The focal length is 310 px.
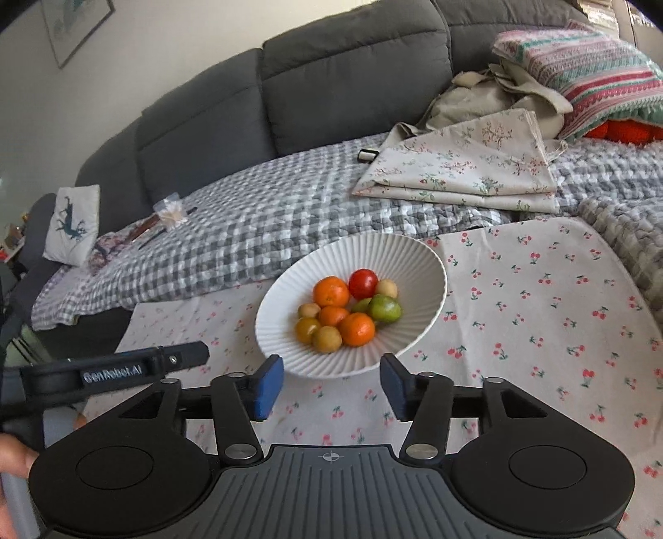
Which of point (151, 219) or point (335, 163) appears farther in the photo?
point (151, 219)

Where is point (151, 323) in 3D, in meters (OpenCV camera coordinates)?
(-0.343, 0.070, 0.512)

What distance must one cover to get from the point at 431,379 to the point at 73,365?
0.162m

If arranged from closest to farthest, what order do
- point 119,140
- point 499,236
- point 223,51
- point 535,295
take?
point 535,295
point 499,236
point 223,51
point 119,140

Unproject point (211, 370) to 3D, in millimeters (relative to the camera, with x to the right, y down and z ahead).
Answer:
(-158, 109, 370)

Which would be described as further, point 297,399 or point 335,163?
point 335,163

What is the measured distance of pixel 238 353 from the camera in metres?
0.375

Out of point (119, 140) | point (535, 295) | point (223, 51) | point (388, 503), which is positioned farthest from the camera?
point (119, 140)

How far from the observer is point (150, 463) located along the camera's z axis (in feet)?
0.153

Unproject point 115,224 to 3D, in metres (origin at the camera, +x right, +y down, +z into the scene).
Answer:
(-0.943, -0.270, 1.082)

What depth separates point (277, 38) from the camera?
796 millimetres

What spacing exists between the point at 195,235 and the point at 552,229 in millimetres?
596

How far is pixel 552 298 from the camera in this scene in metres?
0.258

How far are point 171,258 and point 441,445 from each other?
597 mm

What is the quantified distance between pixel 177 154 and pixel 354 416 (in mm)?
1073

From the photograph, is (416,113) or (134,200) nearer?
(416,113)

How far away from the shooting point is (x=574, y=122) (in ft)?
1.161

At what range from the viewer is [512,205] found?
1.157ft

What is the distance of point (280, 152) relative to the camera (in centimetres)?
90.0

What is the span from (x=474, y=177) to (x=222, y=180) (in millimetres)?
749

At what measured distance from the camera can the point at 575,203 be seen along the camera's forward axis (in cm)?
32.4

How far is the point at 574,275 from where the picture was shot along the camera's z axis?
0.255 metres

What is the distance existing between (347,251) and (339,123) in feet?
1.795
